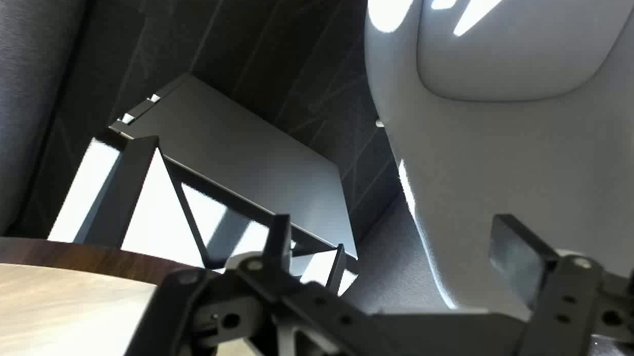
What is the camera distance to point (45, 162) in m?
1.347

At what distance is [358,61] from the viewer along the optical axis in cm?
122.8

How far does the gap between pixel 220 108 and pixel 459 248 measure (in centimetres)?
78.8

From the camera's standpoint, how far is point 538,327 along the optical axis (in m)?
0.078

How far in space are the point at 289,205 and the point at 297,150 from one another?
39.4 centimetres

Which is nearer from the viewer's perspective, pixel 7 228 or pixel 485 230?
pixel 485 230

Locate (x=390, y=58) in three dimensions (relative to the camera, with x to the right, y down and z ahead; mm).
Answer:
(151, -244, 763)

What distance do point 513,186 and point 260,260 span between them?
787 mm

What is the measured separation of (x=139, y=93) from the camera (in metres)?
1.244

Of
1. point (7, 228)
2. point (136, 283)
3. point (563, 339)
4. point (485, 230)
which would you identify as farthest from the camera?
point (7, 228)

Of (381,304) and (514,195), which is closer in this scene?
(514,195)

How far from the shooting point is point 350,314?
86 millimetres

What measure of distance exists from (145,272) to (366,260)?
1293mm

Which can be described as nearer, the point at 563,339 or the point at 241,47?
the point at 563,339

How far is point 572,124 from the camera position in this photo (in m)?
0.882

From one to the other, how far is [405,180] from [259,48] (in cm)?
69.9

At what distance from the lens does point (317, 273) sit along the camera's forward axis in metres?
0.769

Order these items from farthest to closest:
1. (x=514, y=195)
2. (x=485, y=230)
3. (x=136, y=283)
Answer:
1. (x=514, y=195)
2. (x=485, y=230)
3. (x=136, y=283)

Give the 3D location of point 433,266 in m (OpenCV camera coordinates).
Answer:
(0.206, 0.158, 0.662)

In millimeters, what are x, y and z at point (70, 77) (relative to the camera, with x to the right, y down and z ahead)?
(-789, -322, 1214)

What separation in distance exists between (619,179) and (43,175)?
172.4cm

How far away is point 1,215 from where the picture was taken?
1301 mm

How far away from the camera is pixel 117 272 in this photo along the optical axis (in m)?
0.229
